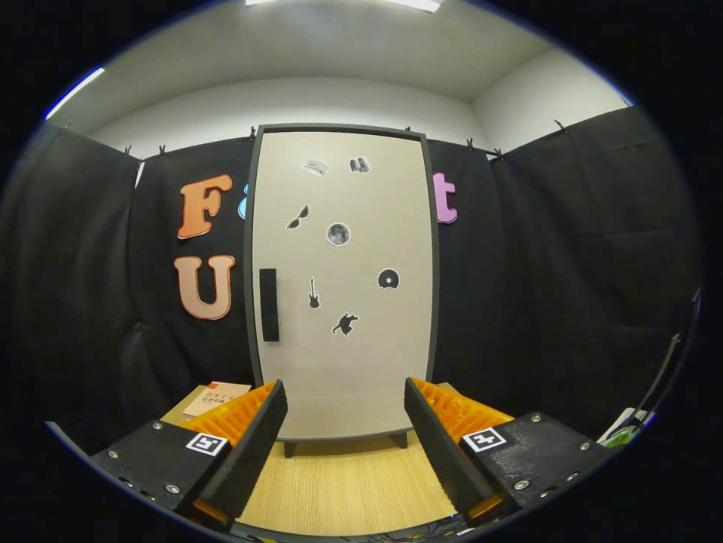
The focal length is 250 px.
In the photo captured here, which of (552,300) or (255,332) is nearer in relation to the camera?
(255,332)

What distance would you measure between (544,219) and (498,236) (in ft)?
0.957

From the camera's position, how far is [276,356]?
0.370 m

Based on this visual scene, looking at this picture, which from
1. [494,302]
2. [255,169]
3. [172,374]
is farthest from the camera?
[494,302]

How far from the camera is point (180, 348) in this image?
0.748 metres

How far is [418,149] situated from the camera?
0.420m

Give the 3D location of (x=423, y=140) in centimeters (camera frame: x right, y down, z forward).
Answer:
(13.1, -30.4, 42.4)

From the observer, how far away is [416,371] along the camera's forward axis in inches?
16.79

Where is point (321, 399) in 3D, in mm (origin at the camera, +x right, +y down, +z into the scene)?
(-69, 265, 387)

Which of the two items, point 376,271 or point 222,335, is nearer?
point 376,271

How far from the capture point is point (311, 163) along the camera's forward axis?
14.81 inches

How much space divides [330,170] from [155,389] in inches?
44.73

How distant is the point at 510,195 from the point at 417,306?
0.916 meters

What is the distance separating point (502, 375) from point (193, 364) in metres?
1.365

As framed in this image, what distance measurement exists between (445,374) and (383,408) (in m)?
0.760

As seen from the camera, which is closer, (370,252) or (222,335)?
(370,252)

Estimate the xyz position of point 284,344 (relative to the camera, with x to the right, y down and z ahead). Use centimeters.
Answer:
(-12.5, 13.6, 37.3)

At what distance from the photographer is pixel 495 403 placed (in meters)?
0.915

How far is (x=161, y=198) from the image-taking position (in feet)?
2.363

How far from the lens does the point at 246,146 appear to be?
792 millimetres

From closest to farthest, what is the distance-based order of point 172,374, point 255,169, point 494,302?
point 255,169 → point 172,374 → point 494,302

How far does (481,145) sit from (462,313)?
1.262 m

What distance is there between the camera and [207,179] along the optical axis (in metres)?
0.764
